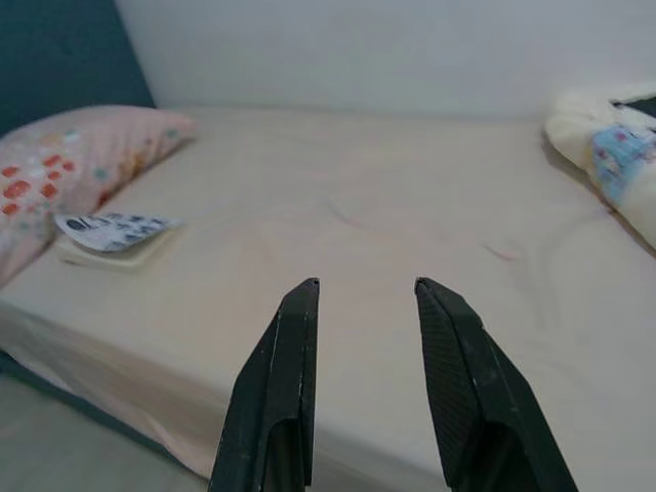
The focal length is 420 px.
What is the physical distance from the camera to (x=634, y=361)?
455 millimetres

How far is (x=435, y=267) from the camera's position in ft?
2.027

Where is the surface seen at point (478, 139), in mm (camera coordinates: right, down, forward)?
(328, -220, 912)

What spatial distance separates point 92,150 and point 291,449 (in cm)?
99.1

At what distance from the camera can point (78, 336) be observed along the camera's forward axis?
0.614m

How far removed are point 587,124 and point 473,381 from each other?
80.7cm

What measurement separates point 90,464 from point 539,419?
43.27 inches

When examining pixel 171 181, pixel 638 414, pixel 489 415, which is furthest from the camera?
pixel 171 181

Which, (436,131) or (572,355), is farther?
(436,131)

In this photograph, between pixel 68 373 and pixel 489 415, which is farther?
pixel 68 373

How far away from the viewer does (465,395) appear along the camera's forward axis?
0.074 m

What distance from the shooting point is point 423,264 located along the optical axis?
0.625m

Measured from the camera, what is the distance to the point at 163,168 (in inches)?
39.26

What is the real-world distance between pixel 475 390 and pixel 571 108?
0.888 m

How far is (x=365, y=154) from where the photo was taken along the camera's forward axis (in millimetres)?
919

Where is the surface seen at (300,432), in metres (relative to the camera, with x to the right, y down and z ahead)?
(-0.004, 0.032, 0.069)

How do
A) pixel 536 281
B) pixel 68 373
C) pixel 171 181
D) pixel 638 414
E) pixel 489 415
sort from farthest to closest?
pixel 171 181, pixel 68 373, pixel 536 281, pixel 638 414, pixel 489 415

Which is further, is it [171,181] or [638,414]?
[171,181]

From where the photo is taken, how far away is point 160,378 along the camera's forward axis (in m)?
0.550

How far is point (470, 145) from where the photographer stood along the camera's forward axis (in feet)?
2.935

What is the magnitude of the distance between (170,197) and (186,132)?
0.269m

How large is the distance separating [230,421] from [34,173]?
942mm

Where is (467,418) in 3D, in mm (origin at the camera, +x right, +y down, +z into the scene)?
(24, 31, 72)
